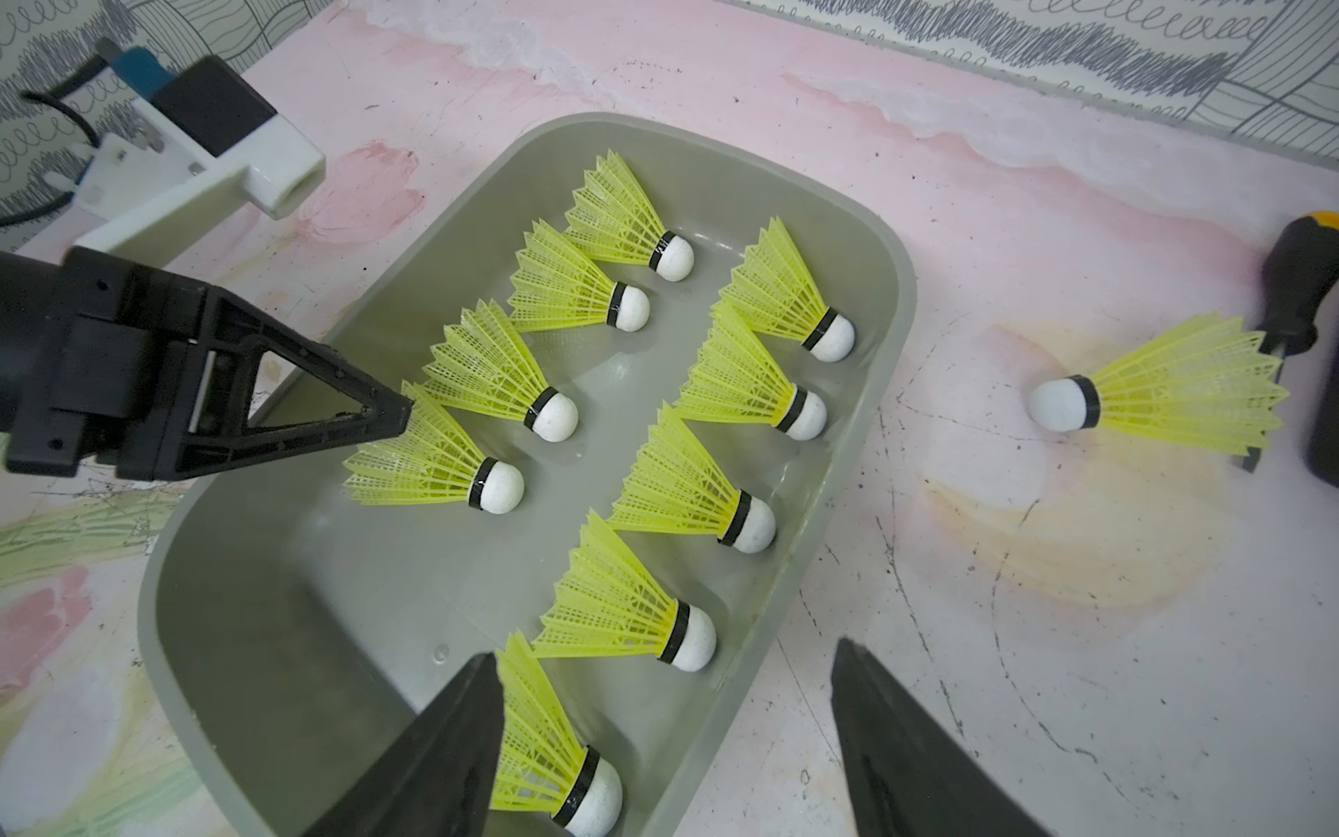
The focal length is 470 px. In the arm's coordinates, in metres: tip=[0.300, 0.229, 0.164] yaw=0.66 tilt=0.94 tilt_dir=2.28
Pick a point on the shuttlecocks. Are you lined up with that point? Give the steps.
Shuttlecocks: at (674, 485)
Where the gripper would land if lowered straight down: (687, 672)
Error right in the image ≈ -0.004 m
Error up in the image ≈ 0.070 m
Image right, in the arm's axes = (cos(yaw), sin(yaw)) = (cos(0.66), sin(0.66)) = (0.790, 0.613)
Image up, in the arm's axes = (-sin(yaw), cos(yaw)) = (-0.613, 0.790)
Move = error right × image right + error up × image up = -0.004 × (0.790, 0.613) + 0.070 × (-0.613, 0.790) = (-0.046, 0.053) m
Goal = tip + move = (0.300, 0.229) + (-0.046, 0.053) = (0.254, 0.282) m
Length of the move = √((-0.046)² + 0.053²) = 0.070 m
Lined up (within 0.02 m)? 0.070 ≥ 0.02, so no
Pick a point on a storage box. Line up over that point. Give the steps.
Storage box: at (347, 579)
Where the gripper would land if lowered straight down: (687, 672)
Error right in the image ≈ -0.188 m
Error up in the image ≈ 0.040 m
Image right, in the arm's axes = (cos(yaw), sin(yaw)) = (cos(0.66), sin(0.66)) = (0.790, 0.613)
Image up, in the arm's axes = (-sin(yaw), cos(yaw)) = (-0.613, 0.790)
Move = error right × image right + error up × image up = -0.188 × (0.790, 0.613) + 0.040 × (-0.613, 0.790) = (-0.173, -0.084) m
Goal = tip + move = (0.300, 0.229) + (-0.173, -0.084) = (0.127, 0.145) m
Length of the move = √((-0.173)² + (-0.084)²) = 0.192 m
Lined up already (within 0.02 m)? 0.192 ≥ 0.02, so no
